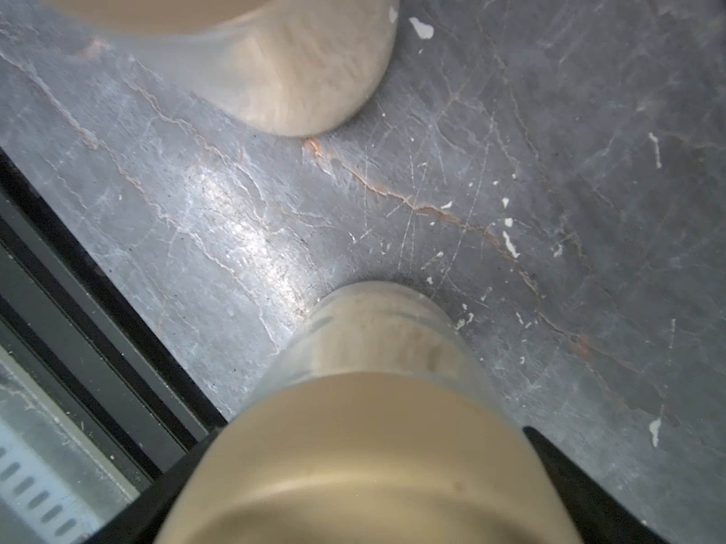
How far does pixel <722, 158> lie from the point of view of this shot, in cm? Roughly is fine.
13
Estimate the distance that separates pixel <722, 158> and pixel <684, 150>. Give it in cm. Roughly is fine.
2
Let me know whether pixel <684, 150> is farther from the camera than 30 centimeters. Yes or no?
no
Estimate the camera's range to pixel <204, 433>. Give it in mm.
173
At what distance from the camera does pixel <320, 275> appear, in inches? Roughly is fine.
6
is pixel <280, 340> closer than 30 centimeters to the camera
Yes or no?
yes
